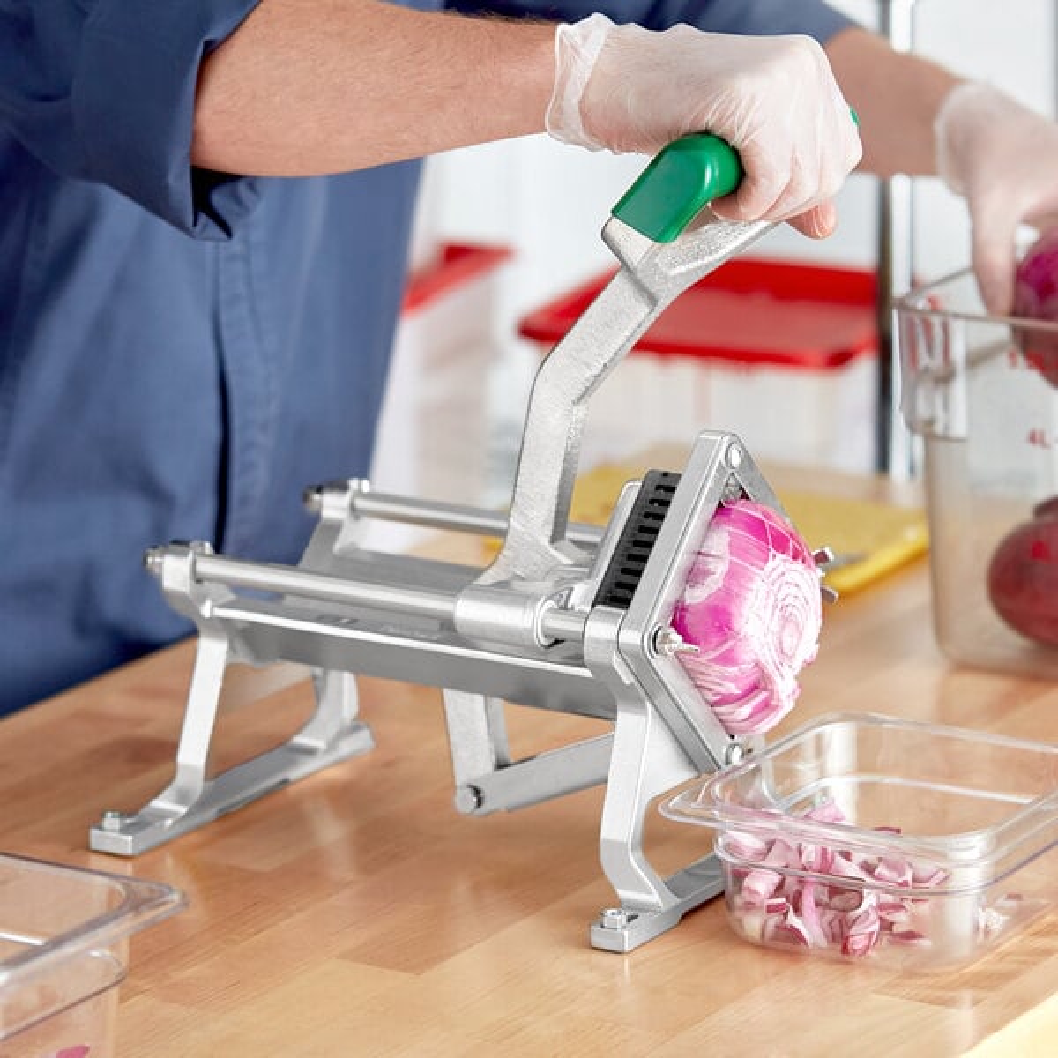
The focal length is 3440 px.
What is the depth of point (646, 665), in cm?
136.7
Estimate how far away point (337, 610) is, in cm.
147.5
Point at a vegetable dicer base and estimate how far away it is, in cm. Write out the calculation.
Pixel: (492, 619)
Endpoints: (111, 852), (741, 445)
Span in the image = sqrt((741 - 111)^2 + (852 - 445)^2) = 750 px
True span ≈ 31.0 cm
Depth = focal length * true span / span in the image = 3440 * 31.0 / 750 = 142.2 cm
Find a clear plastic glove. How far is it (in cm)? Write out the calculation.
Pixel: (720, 103)
Endpoints: (558, 57), (857, 159)
Span in the image = sqrt((857 - 558)^2 + (159 - 57)^2) = 316 px
True span ≈ 13.2 cm
Depth = focal length * true span / span in the image = 3440 * 13.2 / 316 = 143.7 cm
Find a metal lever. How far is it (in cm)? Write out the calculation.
Pixel: (616, 337)
Endpoints: (492, 581), (711, 136)
Span in the image = sqrt((711 - 492)^2 + (581 - 136)^2) = 496 px
True span ≈ 20.2 cm
Depth = focal length * true span / span in the image = 3440 * 20.2 / 496 = 140.1 cm
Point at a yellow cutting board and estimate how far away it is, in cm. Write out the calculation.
Pixel: (810, 521)
Endpoints: (573, 489), (926, 545)
Span in the image = sqrt((926 - 573)^2 + (545 - 489)^2) = 357 px
True span ≈ 20.3 cm
Depth = focal length * true span / span in the image = 3440 * 20.3 / 357 = 195.6 cm
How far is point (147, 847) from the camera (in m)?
1.503
